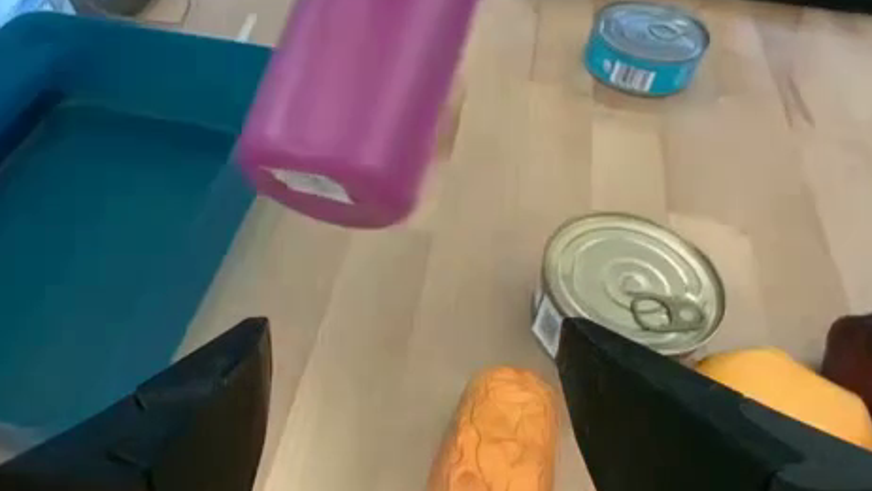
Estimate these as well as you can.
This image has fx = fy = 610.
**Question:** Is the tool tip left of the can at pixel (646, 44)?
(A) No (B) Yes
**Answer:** (B)

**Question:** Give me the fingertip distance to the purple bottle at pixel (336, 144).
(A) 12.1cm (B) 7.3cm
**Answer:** (A)

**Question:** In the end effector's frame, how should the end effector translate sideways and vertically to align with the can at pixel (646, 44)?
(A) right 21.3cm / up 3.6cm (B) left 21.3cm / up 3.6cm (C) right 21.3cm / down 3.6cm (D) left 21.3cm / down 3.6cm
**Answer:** (A)

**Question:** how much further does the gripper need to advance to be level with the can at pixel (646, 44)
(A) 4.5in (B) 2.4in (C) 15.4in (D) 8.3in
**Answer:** (C)

